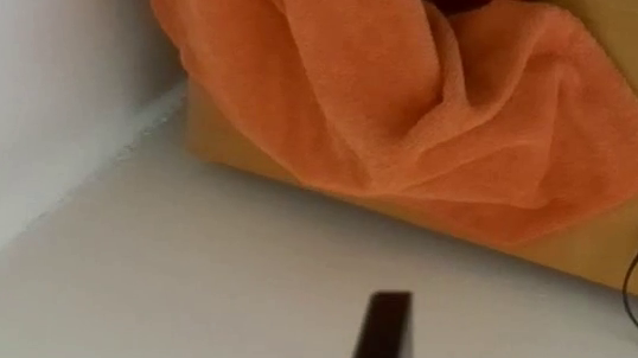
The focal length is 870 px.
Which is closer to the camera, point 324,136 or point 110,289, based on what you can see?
point 324,136

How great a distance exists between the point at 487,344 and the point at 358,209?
6.49 inches

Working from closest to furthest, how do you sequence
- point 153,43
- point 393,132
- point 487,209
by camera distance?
point 393,132, point 487,209, point 153,43

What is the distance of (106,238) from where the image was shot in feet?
2.184

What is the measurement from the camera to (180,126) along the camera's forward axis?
2.530 ft

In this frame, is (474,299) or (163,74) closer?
(474,299)

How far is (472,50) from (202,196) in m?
0.283

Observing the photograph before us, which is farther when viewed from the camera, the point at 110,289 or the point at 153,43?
the point at 153,43

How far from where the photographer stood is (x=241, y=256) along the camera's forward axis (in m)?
0.659

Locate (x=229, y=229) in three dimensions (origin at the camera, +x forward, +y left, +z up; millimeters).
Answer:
(681, 65, -39)

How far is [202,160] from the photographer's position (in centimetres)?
74.5

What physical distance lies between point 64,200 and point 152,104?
0.400ft

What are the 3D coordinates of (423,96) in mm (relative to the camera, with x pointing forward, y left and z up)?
(478, -58, 45)

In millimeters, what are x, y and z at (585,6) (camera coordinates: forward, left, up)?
(535, -167, 110)

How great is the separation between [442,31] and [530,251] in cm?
21.7

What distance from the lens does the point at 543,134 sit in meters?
0.536

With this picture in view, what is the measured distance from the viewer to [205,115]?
68.8cm

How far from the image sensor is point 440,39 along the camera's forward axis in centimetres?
49.7

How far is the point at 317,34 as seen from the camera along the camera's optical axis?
0.473m

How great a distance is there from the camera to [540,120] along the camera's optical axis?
1.734 feet

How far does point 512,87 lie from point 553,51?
0.050 meters

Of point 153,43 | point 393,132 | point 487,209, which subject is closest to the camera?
point 393,132

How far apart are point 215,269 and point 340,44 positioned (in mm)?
239
